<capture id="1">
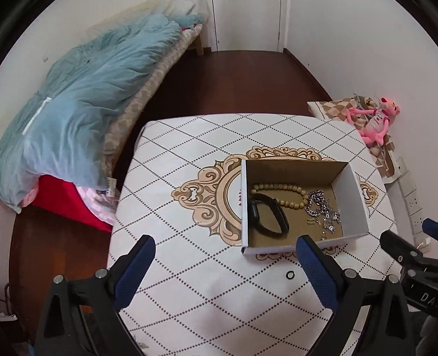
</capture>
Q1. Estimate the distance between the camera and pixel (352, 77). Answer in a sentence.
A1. Pixel (352, 77) appears at a camera distance of 73.0 centimetres.

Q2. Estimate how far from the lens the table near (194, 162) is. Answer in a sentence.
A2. Relative to the camera, the table near (194, 162) sits at a depth of 33.9 centimetres.

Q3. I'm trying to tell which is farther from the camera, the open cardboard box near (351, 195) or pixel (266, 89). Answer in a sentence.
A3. Depth comparison of the open cardboard box near (351, 195) and pixel (266, 89): the farther is pixel (266, 89).

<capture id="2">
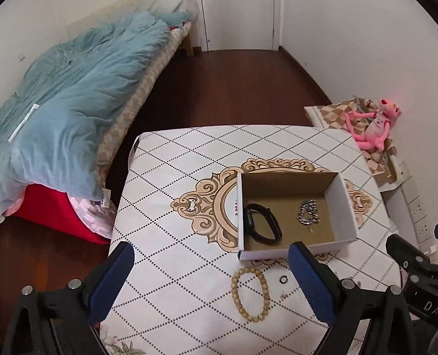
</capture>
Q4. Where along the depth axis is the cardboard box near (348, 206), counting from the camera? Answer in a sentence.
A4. The distance from the camera to the cardboard box near (348, 206) comes out to 25.6 centimetres.

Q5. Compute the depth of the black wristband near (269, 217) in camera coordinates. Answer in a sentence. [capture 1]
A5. In camera coordinates, the black wristband near (269, 217) has a depth of 26.6 centimetres.

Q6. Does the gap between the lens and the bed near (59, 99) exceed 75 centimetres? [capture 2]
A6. No.

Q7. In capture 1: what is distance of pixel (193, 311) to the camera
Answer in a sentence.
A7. Relative to the camera, pixel (193, 311) sits at a depth of 19.9 centimetres.

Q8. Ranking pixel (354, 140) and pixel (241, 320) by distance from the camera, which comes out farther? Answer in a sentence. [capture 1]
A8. For pixel (354, 140) versus pixel (241, 320), the deeper object is pixel (354, 140).

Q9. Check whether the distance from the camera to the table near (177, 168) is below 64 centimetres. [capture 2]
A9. Yes.

